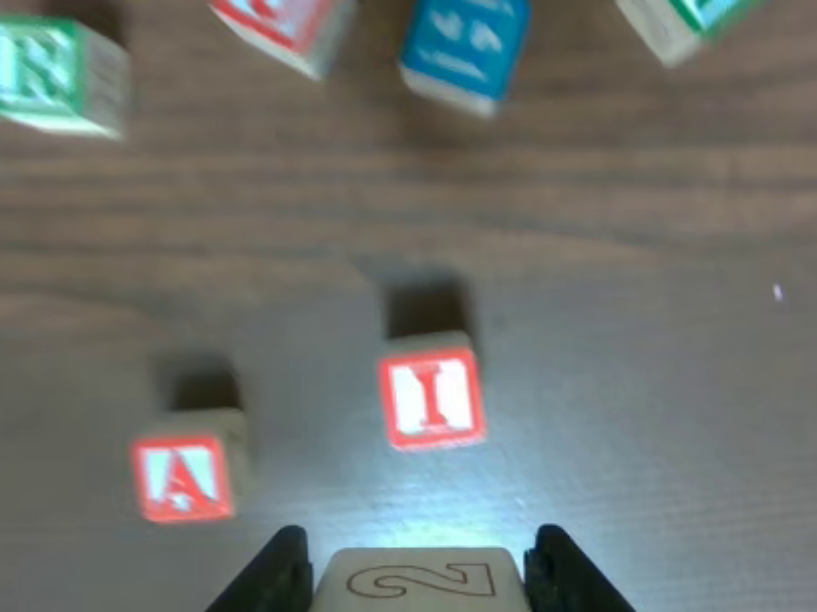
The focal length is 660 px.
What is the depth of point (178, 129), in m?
0.23
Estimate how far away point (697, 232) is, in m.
0.23
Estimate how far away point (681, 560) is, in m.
0.24
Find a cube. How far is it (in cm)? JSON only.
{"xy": [459, 55], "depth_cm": 18.9}
